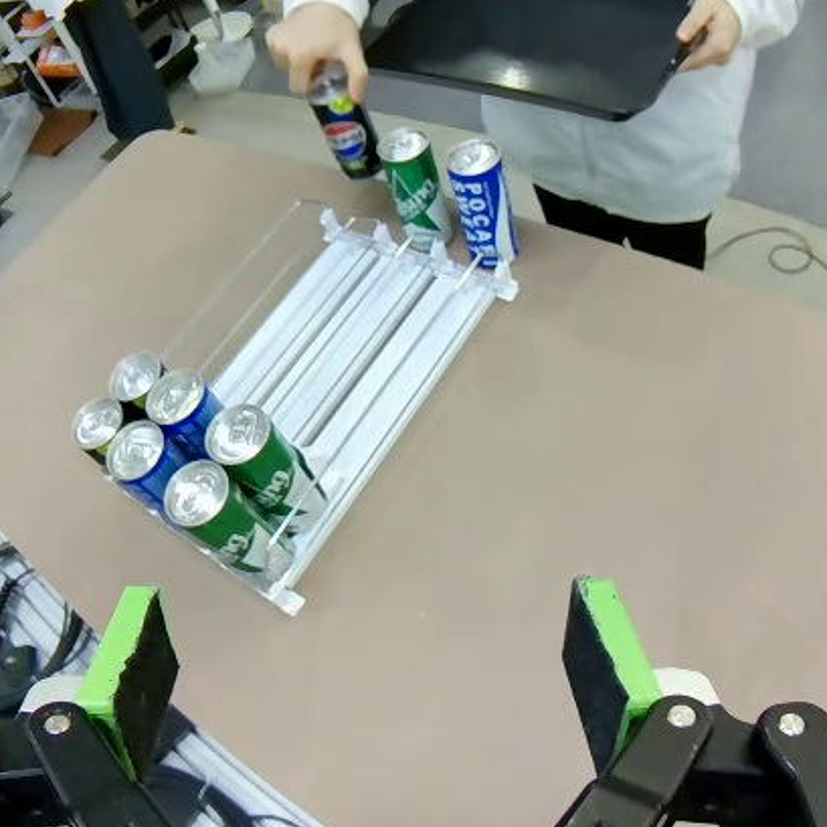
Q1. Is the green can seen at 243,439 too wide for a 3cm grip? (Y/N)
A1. Y

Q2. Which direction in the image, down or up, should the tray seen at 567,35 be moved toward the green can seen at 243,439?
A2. Down

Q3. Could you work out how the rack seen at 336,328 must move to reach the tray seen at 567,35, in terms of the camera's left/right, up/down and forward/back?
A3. 21.8cm to the right, then 26.8cm up, then 12.5cm back

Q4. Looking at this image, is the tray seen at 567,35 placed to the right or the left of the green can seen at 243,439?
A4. Right

